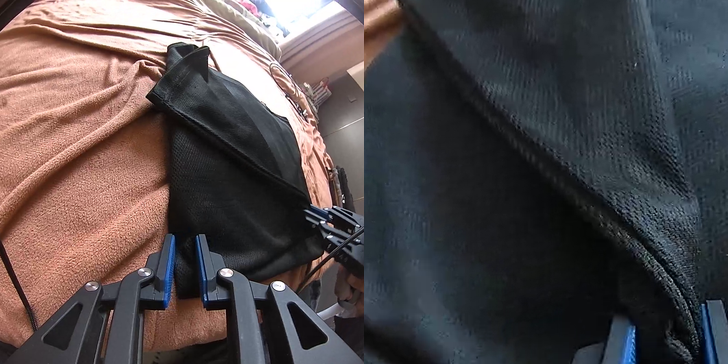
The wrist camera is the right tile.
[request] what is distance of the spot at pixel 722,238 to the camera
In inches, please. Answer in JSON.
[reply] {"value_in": 5.3}
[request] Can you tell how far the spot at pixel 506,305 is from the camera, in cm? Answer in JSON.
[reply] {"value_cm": 14.7}
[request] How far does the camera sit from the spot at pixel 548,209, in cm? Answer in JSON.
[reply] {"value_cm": 15.2}
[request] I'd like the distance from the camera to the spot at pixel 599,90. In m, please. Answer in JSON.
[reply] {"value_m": 0.147}
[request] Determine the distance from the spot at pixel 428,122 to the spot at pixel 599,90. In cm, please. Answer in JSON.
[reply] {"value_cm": 8.5}
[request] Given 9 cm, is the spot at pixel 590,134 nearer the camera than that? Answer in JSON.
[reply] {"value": false}
